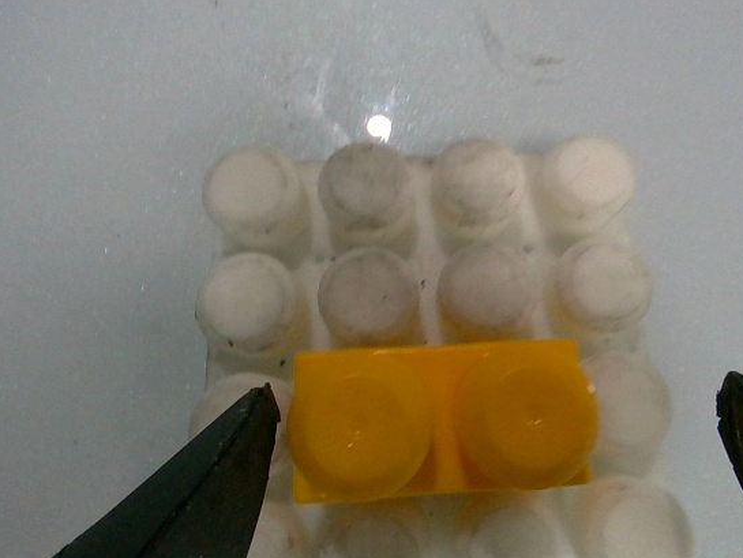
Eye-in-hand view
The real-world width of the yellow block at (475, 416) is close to 2.9 cm.
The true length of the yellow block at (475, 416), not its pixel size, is 5.9 cm.
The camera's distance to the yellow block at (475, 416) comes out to 10.3 cm.
